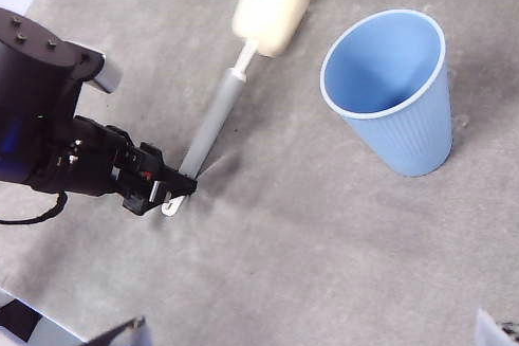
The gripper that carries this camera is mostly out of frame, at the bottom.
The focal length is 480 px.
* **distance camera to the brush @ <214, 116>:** 19 in.
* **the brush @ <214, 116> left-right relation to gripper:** Left.
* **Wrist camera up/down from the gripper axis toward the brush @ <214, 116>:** Up.
